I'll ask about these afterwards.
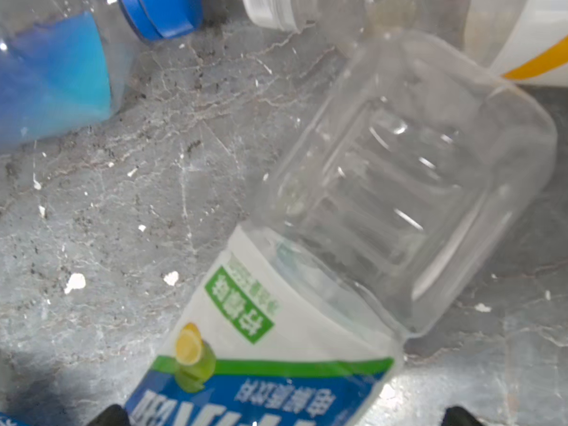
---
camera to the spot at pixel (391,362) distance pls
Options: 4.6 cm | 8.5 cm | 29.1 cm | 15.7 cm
8.5 cm
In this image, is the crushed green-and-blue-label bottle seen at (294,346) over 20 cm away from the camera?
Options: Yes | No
No
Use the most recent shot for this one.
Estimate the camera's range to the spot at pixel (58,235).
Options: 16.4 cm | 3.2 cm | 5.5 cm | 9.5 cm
16.4 cm
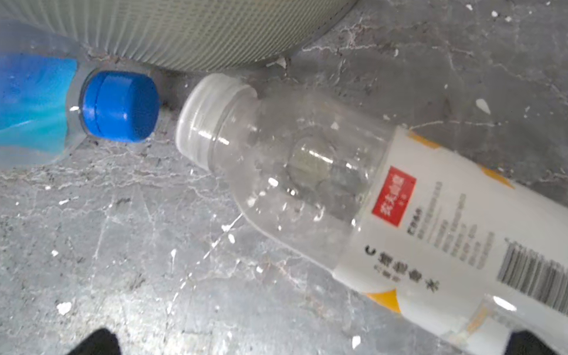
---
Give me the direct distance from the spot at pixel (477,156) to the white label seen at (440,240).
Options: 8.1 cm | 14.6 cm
8.1 cm
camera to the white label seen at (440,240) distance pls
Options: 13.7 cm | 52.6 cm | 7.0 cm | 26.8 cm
13.7 cm
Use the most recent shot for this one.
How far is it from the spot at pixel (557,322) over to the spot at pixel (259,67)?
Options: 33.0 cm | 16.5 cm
16.5 cm
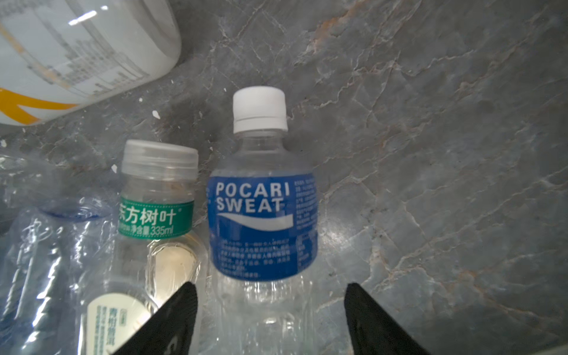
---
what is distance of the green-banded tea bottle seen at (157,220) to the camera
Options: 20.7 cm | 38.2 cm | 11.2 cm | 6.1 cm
11.2 cm
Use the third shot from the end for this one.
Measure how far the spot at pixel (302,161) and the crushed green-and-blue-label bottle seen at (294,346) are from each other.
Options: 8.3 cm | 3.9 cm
8.3 cm
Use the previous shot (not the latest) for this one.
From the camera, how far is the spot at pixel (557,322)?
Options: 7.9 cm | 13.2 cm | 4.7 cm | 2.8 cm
13.2 cm
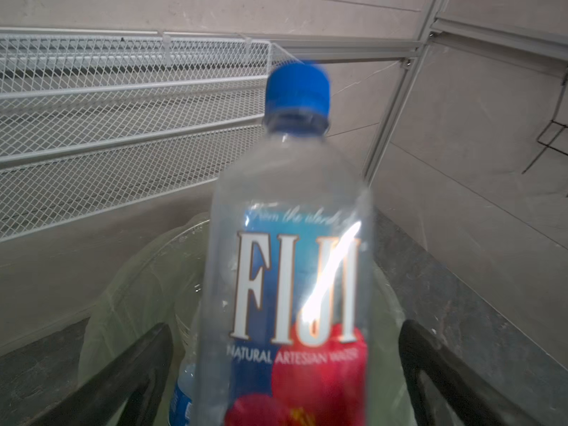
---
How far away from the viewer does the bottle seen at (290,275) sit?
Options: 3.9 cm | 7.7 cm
7.7 cm
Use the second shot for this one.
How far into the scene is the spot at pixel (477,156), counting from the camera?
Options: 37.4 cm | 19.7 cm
19.7 cm
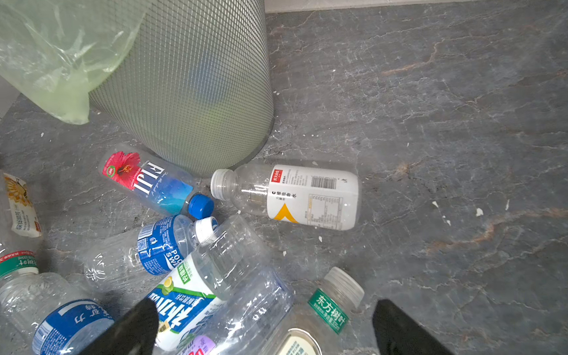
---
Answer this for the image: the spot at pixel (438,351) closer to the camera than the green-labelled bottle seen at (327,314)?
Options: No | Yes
Yes
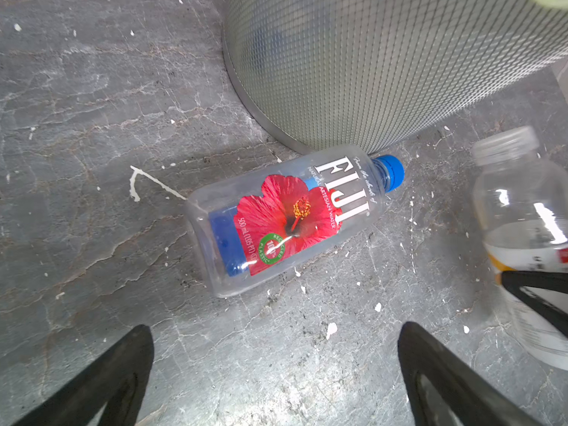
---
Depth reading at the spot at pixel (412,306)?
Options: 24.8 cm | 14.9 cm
24.8 cm
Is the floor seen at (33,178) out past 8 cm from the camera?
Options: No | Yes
Yes
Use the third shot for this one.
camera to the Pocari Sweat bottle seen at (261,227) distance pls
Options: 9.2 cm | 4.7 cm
9.2 cm
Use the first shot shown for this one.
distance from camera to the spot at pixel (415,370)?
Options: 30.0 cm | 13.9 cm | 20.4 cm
13.9 cm
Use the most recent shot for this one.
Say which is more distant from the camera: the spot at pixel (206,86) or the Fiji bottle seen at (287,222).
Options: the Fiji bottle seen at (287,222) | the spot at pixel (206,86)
the spot at pixel (206,86)
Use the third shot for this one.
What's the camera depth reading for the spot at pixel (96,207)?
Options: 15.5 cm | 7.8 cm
15.5 cm
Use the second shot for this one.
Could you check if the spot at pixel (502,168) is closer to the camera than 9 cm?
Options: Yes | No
No
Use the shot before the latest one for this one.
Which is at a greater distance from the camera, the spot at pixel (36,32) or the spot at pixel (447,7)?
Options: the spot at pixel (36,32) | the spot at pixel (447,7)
the spot at pixel (447,7)
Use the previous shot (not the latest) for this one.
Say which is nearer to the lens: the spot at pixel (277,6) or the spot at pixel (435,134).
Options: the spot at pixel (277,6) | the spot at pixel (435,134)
the spot at pixel (435,134)
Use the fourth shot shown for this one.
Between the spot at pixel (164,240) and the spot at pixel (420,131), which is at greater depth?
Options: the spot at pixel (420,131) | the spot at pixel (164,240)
the spot at pixel (420,131)
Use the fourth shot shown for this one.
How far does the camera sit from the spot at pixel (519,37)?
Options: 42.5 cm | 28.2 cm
42.5 cm
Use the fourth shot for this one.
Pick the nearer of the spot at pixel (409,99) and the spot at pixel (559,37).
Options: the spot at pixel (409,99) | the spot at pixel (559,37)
the spot at pixel (559,37)
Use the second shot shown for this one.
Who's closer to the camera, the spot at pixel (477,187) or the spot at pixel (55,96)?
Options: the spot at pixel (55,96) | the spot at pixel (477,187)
the spot at pixel (477,187)
